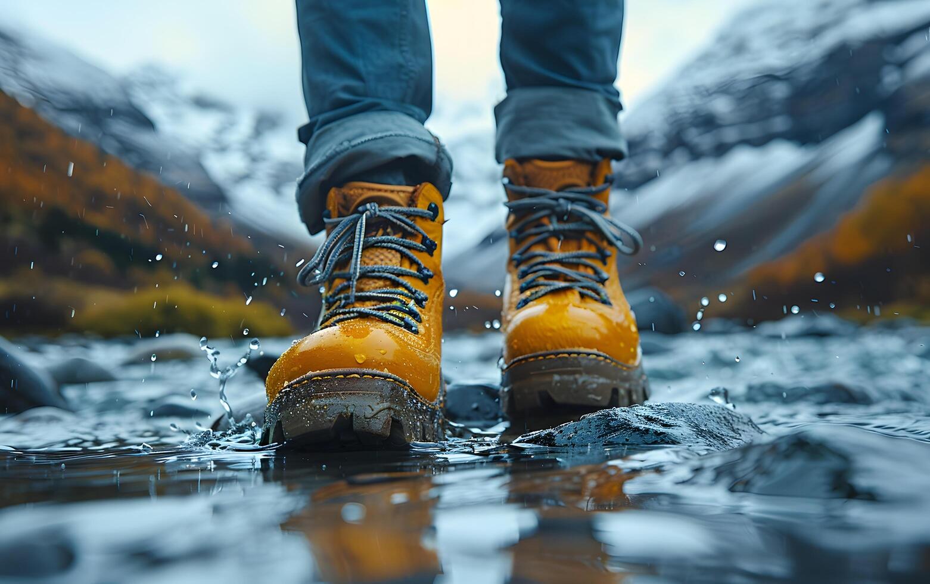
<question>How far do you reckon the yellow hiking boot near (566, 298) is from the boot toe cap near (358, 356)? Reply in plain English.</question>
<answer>Around 22.6 cm, point to point.</answer>
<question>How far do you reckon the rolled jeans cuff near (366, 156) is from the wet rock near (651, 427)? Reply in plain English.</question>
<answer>Around 30.6 cm, point to point.</answer>
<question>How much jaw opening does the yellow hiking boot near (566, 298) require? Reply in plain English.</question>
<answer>About 9.5 cm across.</answer>
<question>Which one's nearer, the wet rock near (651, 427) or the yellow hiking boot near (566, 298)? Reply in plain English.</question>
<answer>The wet rock.</answer>
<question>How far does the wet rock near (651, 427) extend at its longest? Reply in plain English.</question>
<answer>It's about 14.2 cm long.</answer>
